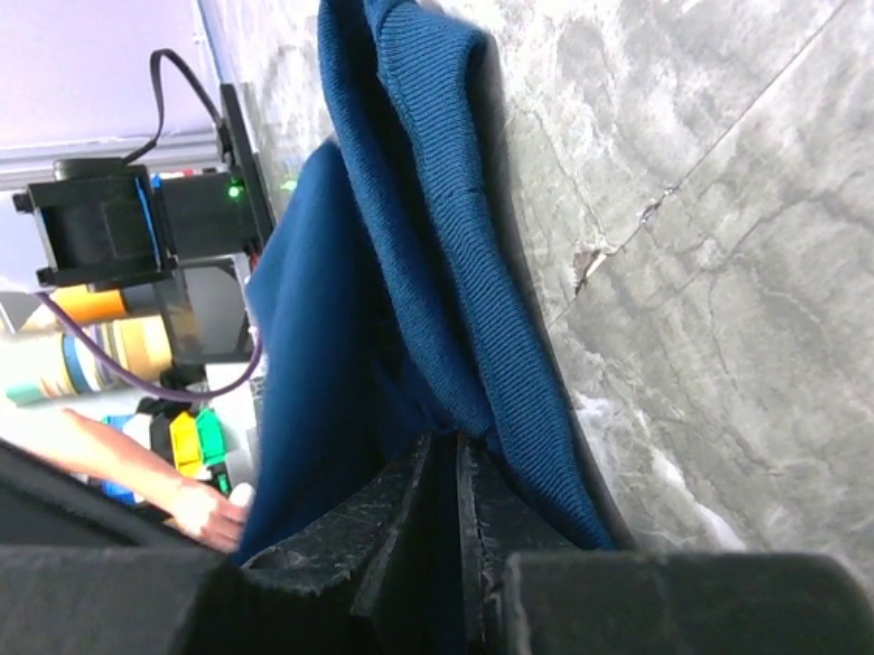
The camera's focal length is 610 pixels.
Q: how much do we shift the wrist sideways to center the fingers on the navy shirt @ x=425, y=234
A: 0.004 m left
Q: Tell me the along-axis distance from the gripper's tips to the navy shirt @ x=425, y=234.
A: 0.022 m
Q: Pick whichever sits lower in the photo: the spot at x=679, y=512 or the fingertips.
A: the spot at x=679, y=512
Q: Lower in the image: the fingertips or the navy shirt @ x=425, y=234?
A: the fingertips
